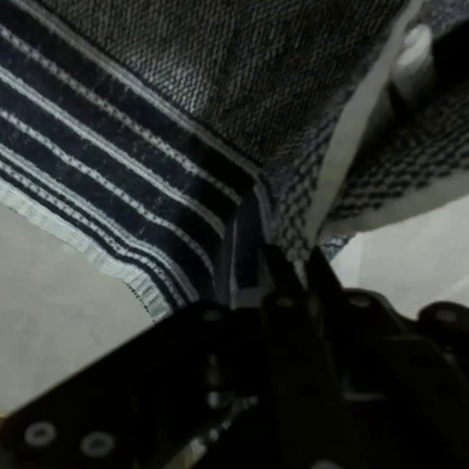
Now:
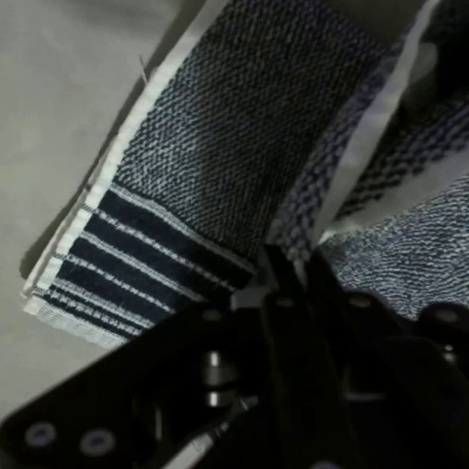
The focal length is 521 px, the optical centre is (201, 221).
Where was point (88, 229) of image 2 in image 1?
out of view
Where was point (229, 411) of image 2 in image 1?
on the gripper
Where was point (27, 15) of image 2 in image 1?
out of view
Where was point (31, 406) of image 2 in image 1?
on the gripper
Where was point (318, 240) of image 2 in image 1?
on the gripper
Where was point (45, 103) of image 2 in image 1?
out of view
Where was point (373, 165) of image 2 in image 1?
moved
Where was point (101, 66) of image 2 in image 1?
out of view
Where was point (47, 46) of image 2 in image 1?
out of view
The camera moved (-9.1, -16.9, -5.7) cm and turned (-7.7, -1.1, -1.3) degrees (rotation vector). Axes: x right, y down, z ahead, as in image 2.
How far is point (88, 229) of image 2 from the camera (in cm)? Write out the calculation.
In image 1: out of view, so can't triangulate
Depth by eye: about 30.3 cm
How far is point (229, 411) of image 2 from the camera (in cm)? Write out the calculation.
In image 1: it moves with the camera, so can't triangulate
Depth by eye: about 12.3 cm
